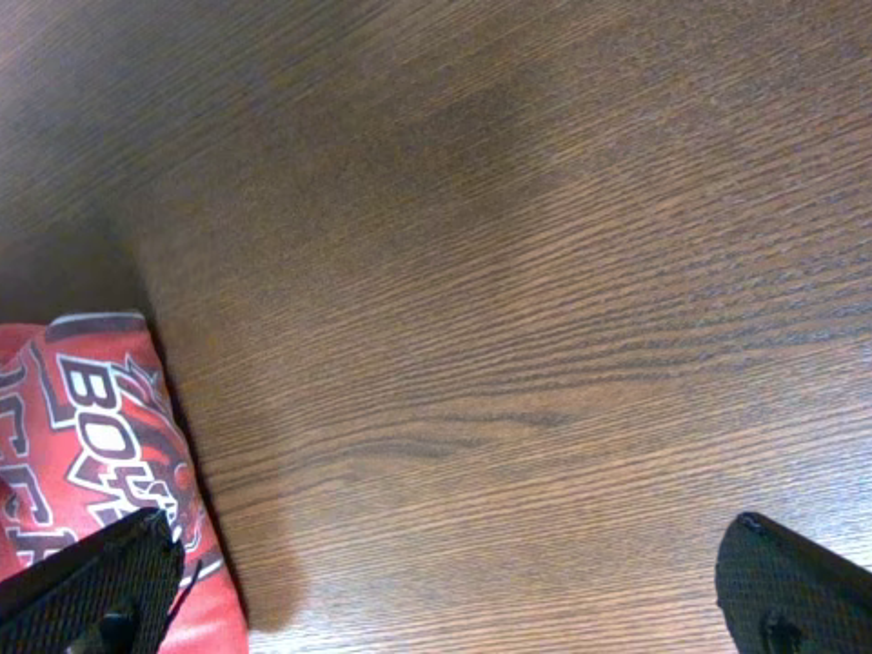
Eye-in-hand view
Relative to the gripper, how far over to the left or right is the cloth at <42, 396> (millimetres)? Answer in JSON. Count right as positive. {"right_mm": -181}
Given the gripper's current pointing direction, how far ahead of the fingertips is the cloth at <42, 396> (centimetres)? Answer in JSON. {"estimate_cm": 15.0}
